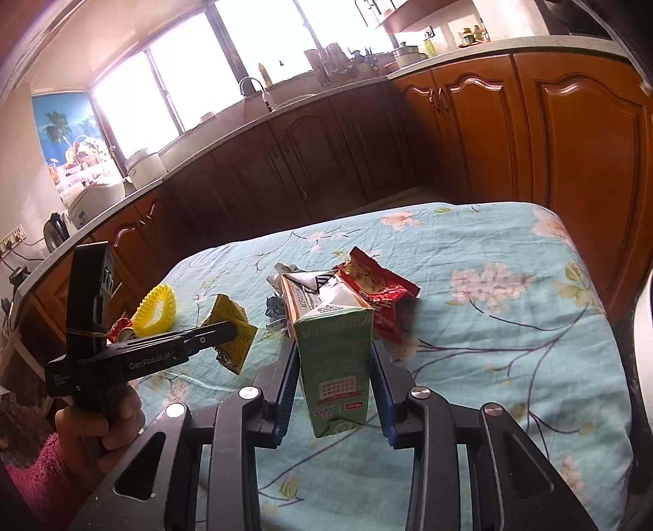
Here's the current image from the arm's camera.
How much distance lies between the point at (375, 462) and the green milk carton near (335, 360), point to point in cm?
Approx. 9.0cm.
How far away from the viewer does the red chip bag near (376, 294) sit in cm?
Approx. 20.3cm.
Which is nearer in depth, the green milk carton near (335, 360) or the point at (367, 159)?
The green milk carton near (335, 360).
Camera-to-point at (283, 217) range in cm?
Approx. 144.0cm.
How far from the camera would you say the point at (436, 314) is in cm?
Approx. 20.5cm.
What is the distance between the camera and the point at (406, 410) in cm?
Approx. 7.4cm.
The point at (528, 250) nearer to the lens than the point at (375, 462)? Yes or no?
No.
